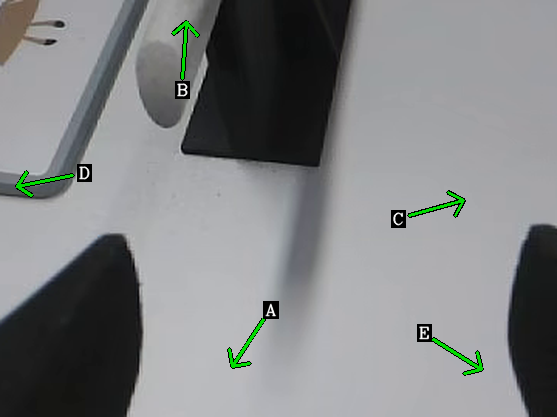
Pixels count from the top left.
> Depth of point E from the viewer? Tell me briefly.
It's 350mm away.
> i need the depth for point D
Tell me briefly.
Its depth is about 422mm.
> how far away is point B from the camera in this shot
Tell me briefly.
The camera is 279mm from point B.
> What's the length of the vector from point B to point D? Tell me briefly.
About 186mm apart.
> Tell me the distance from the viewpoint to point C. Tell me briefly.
Roughly 395mm.
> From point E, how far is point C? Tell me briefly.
They're about 90mm apart.
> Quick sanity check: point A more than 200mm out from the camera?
Yep
